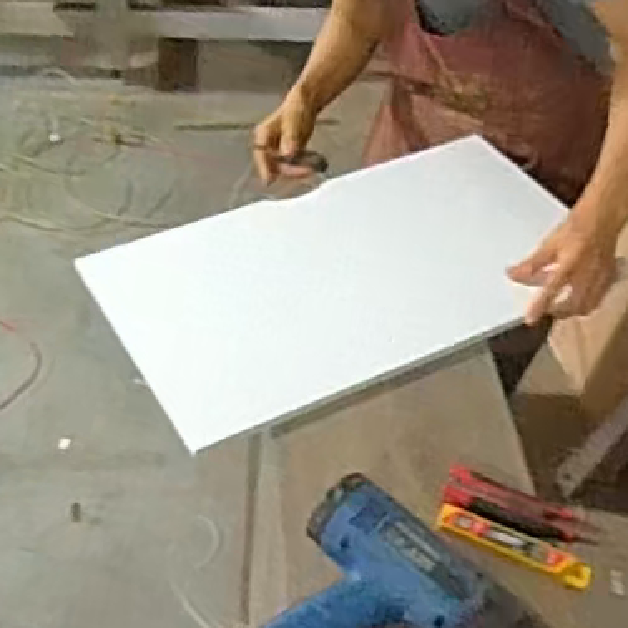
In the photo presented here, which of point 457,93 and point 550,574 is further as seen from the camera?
point 457,93

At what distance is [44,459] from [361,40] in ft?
3.263

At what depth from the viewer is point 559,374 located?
2141mm

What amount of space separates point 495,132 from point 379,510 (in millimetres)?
684

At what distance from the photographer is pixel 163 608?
6.124 feet

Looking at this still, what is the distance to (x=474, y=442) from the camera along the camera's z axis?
990 millimetres

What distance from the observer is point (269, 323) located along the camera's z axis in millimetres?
1210

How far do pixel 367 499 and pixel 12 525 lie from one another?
3.593 feet

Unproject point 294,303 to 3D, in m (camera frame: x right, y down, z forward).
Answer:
(-0.025, -0.014, 1.227)

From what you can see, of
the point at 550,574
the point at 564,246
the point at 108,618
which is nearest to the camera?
the point at 550,574

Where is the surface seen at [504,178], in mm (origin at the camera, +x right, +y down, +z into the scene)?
(246, -177, 1318)

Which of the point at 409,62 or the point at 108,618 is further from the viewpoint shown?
the point at 108,618

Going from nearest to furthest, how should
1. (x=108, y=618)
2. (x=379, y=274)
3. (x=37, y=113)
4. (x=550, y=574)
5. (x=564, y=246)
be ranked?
1. (x=550, y=574)
2. (x=564, y=246)
3. (x=379, y=274)
4. (x=108, y=618)
5. (x=37, y=113)

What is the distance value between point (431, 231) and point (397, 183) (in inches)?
2.98

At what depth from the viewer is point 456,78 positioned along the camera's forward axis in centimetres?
133.9

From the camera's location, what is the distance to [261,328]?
1.201 m

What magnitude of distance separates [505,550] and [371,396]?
0.690 ft

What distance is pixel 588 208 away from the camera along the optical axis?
1.142 meters

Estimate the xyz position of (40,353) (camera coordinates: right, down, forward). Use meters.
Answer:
(-0.577, 0.081, 2.091)

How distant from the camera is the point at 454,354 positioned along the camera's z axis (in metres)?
1.035

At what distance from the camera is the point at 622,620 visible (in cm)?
181.9

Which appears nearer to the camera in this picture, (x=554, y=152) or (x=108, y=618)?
(x=554, y=152)

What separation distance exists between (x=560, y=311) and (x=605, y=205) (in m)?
0.131
